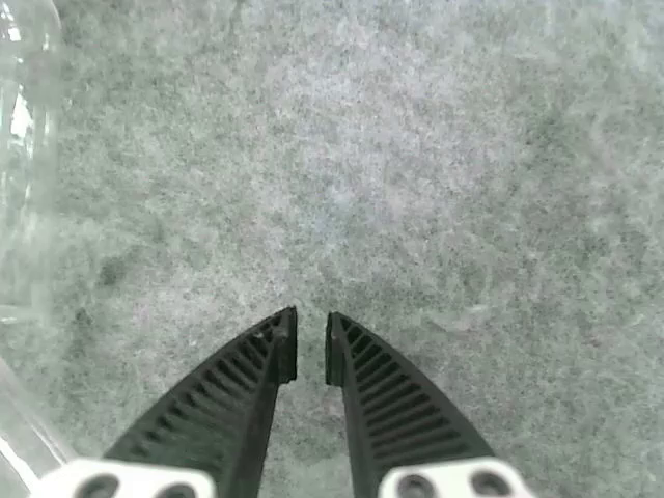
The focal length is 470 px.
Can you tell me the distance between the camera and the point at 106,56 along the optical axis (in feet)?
0.507

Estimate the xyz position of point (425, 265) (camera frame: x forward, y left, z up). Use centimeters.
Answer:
(14.9, -2.7, -0.5)

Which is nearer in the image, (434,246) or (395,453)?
(395,453)

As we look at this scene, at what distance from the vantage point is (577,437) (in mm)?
144

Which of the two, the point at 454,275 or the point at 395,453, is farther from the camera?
the point at 454,275

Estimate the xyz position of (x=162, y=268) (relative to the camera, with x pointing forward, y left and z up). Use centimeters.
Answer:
(14.4, 5.5, -0.6)

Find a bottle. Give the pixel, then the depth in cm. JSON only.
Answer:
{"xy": [21, 156], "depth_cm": 14.7}

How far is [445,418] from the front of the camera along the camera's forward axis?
91 mm

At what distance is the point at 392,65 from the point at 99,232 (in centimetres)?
10.8

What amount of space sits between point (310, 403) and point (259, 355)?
0.122 ft

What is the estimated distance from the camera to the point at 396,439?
86 mm

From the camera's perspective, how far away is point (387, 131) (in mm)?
154

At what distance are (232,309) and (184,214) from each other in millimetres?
34

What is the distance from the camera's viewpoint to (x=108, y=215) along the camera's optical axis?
5.78 inches

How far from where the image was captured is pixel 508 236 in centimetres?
15.2

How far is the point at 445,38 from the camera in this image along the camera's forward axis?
156 millimetres

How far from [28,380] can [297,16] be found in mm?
142
